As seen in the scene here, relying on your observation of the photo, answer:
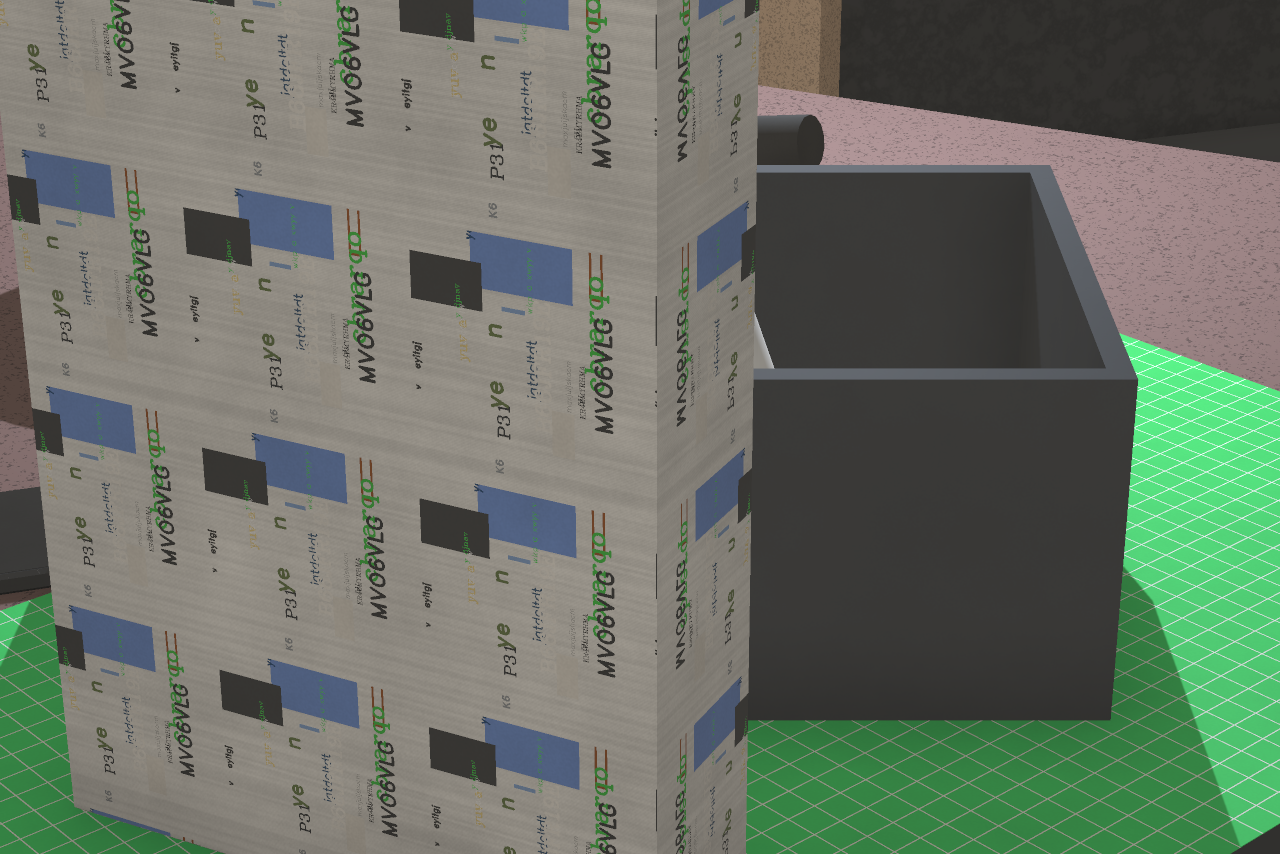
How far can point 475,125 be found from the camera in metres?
0.65

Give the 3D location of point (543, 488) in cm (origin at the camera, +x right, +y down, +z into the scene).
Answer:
(-2.5, 1.6, 68.6)

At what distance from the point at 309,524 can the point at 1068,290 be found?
29.6 cm

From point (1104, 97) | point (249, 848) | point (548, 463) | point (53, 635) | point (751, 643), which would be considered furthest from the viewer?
point (1104, 97)

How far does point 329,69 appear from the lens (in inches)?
26.30

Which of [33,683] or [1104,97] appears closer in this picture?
[33,683]

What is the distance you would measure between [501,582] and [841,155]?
71.1cm

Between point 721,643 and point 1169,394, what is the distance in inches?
16.76

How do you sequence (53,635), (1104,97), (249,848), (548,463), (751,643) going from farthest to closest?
(1104,97), (53,635), (751,643), (249,848), (548,463)

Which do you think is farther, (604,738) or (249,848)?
(249,848)

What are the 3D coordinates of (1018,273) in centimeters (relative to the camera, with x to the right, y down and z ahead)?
(14.2, -5.8, 100.3)

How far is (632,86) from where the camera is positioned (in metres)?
0.63

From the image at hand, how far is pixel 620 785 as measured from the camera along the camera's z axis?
2.335 ft

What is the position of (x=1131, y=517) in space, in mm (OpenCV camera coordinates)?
(183, 34, 996)

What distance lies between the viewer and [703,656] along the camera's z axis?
718 mm

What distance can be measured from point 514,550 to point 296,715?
10.1 centimetres

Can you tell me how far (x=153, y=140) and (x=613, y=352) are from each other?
0.14m

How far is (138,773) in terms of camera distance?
0.80m

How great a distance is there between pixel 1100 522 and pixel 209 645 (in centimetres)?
27.7

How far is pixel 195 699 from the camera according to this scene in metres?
0.77

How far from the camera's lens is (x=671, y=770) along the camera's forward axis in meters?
0.71

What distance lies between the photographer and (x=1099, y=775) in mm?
832

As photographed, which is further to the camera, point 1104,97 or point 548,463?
point 1104,97
